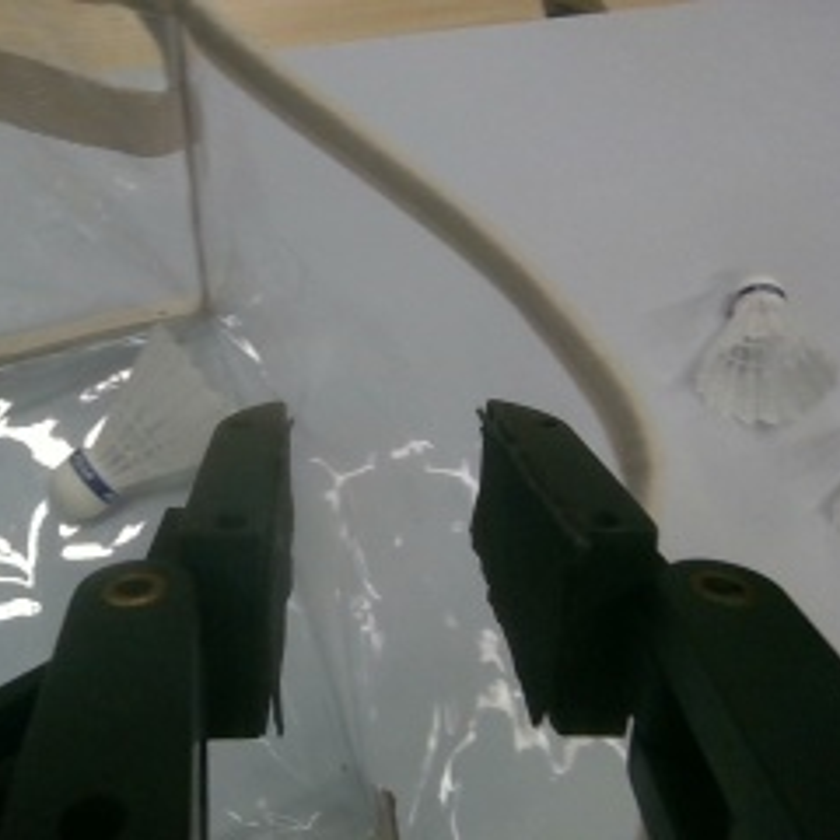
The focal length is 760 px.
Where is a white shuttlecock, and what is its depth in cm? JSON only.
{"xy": [768, 376], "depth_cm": 40.4}
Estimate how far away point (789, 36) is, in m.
0.495
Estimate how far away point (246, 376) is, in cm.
34.6
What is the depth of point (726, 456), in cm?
39.7
